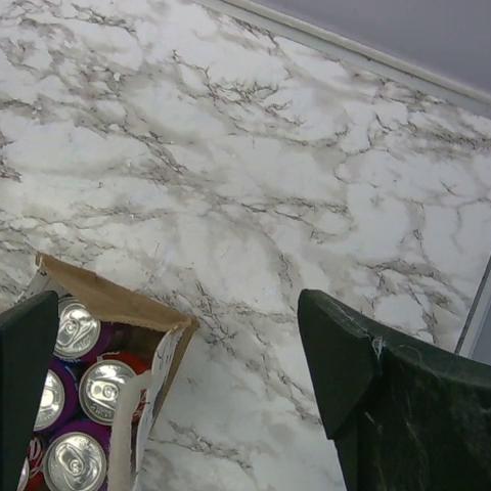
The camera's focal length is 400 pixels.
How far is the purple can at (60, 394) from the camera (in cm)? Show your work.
Physical size: about 5.4 cm
Endpoints: (52, 431), (67, 368)
Size in pixels = sqrt((67 - 52)^2 + (431 - 368)^2) = 65 px
Distance from the camera = focal length * physical size / size in pixels = 400 * 5.4 / 65 = 33.2 cm
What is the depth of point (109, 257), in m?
0.485
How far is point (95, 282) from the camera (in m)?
0.377
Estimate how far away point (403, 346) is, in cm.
9.1
